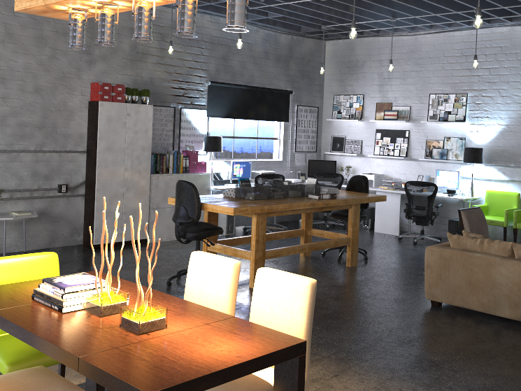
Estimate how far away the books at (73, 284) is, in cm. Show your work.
Endpoints: (41, 286), (96, 278)
Physical size ≈ 29.1 cm
Size in pixels = √((96 - 41)² + (286 - 278)²) = 56 px
Focal length ≈ 620 px
Distance = focal length · physical size / size in pixels = 620 · 29.1 / 56 = 322.2 cm
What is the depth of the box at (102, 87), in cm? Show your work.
Endpoints: (90, 87), (112, 87)
Physical size ≈ 30.6 cm
Size in pixels = 112 - 90 = 22 px
Distance = focal length · physical size / size in pixels = 620 · 30.6 / 22 = 862.4 cm
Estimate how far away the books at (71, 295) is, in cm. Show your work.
Endpoints: (35, 289), (97, 290)
Physical size ≈ 32.6 cm
Size in pixels = √((97 - 35)² + (290 - 289)²) = 62 px
Distance = focal length · physical size / size in pixels = 620 · 32.6 / 62 = 326.0 cm
